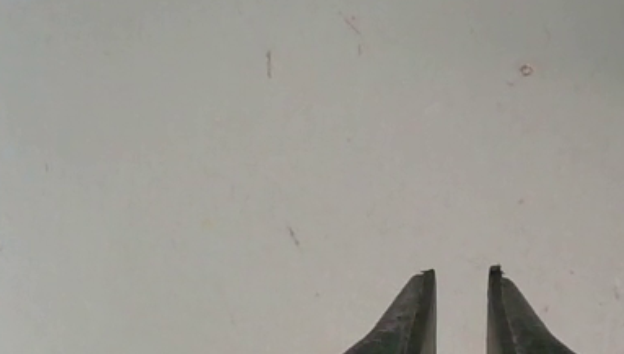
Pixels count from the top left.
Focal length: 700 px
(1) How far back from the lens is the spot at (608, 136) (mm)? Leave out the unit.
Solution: 231
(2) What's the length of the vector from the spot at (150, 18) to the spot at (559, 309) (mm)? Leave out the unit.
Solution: 208
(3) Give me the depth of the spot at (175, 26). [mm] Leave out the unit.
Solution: 316
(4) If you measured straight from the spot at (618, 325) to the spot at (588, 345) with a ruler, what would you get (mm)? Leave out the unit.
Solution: 13
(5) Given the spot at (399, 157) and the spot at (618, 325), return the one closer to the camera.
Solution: spot at (618, 325)
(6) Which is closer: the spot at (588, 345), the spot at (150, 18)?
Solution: spot at (588, 345)
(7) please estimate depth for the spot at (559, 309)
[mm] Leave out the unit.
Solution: 244
